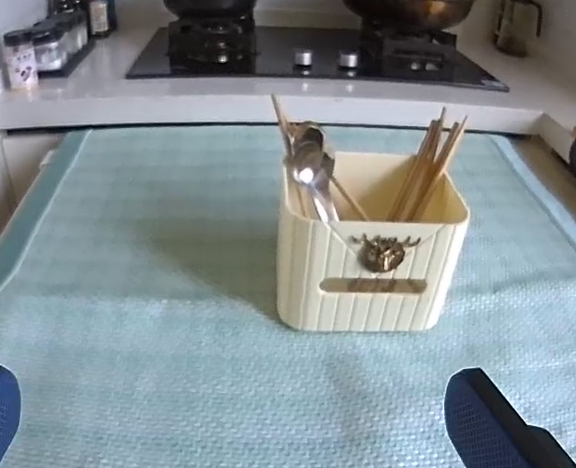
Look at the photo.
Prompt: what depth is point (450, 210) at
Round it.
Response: 46 cm

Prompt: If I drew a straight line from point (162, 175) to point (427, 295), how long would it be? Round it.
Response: 41 cm

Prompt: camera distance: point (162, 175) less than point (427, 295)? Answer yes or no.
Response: no

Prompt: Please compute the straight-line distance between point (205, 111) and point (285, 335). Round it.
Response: 47 cm

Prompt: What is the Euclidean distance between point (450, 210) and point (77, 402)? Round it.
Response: 37 cm

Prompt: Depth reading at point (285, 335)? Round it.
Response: 47 cm

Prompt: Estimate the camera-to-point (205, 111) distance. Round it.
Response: 82 cm

